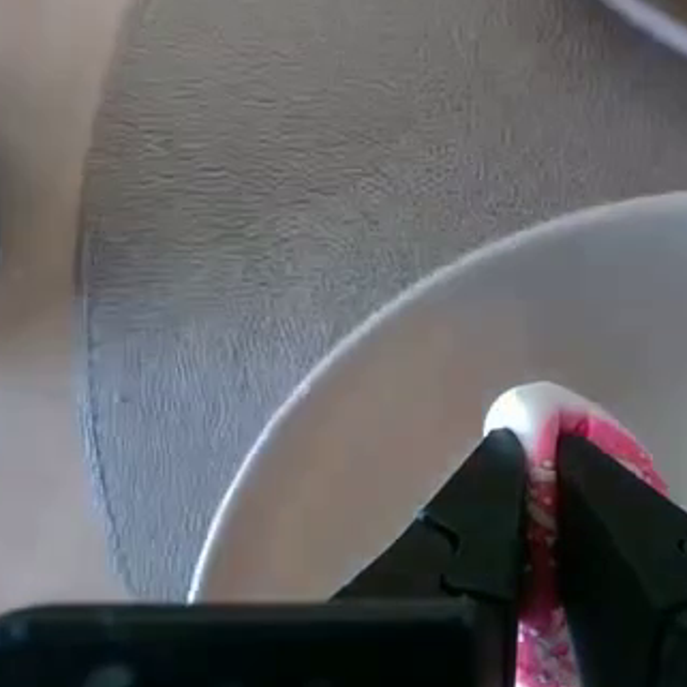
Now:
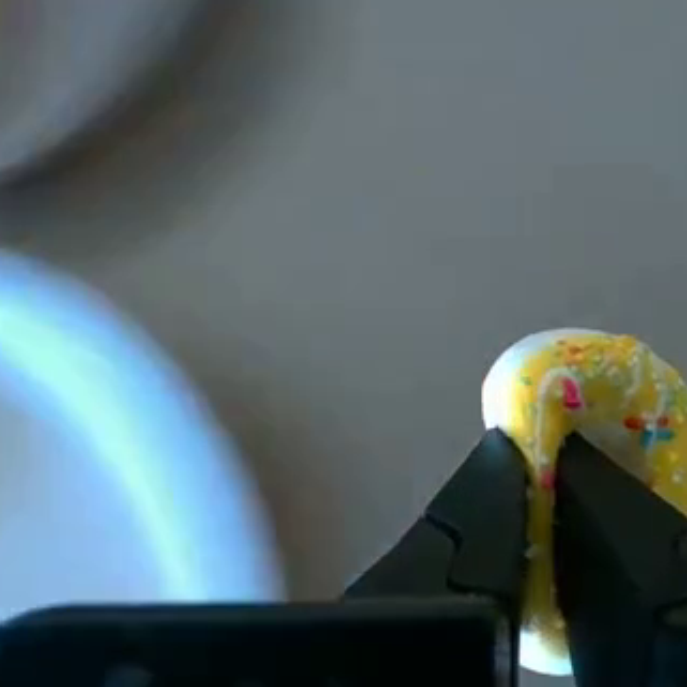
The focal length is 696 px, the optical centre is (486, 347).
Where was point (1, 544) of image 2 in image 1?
out of view
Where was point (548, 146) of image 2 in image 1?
out of view
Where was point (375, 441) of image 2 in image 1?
out of view
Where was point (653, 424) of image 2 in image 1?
moved
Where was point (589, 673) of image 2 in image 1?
on the gripper
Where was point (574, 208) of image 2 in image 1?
out of view
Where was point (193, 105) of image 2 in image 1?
out of view
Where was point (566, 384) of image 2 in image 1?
moved
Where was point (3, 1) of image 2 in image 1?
out of view
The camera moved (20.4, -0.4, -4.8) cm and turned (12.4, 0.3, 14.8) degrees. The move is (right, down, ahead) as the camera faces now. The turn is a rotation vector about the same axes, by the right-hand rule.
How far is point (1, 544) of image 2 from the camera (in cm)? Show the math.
In image 1: out of view, so can't triangulate
Estimated depth ≈ 18.0 cm
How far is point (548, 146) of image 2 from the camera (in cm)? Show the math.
In image 1: out of view, so can't triangulate
Estimated depth ≈ 17.9 cm
